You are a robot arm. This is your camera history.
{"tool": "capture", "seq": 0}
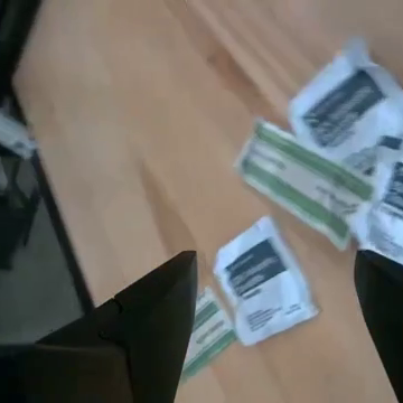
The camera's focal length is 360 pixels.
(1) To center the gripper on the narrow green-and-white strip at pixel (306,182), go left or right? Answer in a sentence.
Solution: Relative to the gripper, the narrow green-and-white strip at pixel (306,182) is on the right.
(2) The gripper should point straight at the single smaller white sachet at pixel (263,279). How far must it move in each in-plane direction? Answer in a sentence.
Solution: For a straight-on approach to the single smaller white sachet at pixel (263,279), shift the end effector 2 millimetres to the left and 52 millimetres down.
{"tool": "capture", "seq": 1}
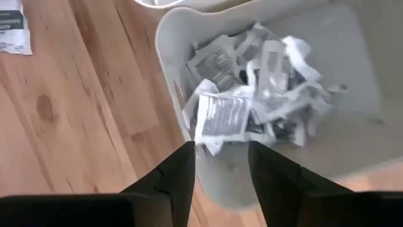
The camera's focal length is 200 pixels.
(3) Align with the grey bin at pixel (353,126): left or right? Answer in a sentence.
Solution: The grey bin at pixel (353,126) is positioned to the gripper's right.
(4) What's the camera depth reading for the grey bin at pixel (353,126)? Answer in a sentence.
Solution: Seen from the camera, the grey bin at pixel (353,126) lies at a depth of 200 millimetres.
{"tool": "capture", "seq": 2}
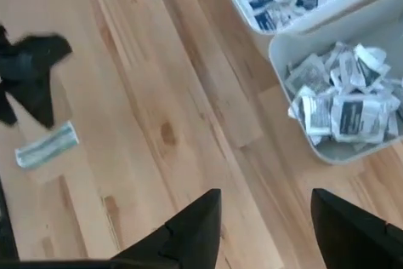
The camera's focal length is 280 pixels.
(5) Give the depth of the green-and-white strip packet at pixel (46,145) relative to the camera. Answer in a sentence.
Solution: In camera coordinates, the green-and-white strip packet at pixel (46,145) has a depth of 378 millimetres.
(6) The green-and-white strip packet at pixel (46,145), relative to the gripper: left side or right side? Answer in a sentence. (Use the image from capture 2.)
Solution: With the gripper as reference, the green-and-white strip packet at pixel (46,145) sits to the left.
